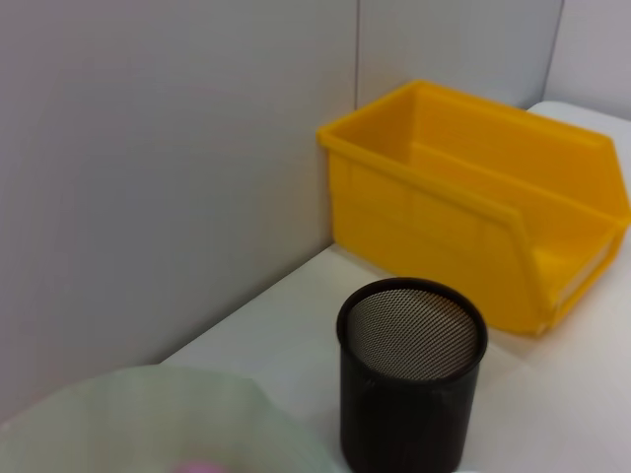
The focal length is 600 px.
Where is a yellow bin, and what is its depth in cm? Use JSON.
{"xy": [480, 199], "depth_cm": 40.5}
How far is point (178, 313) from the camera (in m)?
0.452
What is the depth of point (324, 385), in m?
0.430
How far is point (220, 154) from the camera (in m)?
0.421
